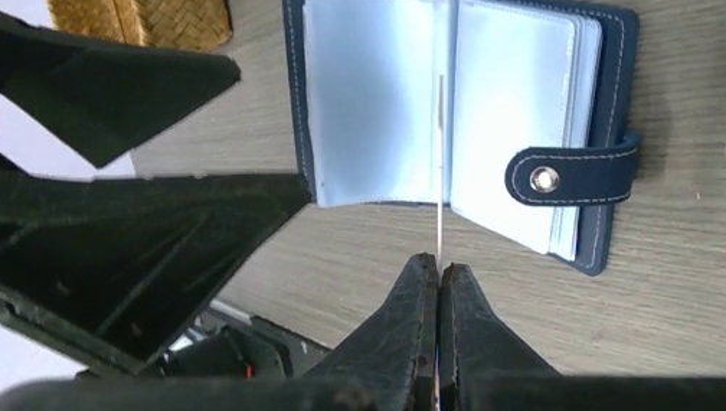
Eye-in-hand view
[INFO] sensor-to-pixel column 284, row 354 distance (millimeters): 543
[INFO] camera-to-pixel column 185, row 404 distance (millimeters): 35
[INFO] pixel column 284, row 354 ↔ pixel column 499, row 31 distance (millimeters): 382
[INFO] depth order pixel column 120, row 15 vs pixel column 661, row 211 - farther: pixel column 120, row 15
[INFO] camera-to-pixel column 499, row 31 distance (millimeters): 234
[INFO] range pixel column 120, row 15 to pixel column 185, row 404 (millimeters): 683
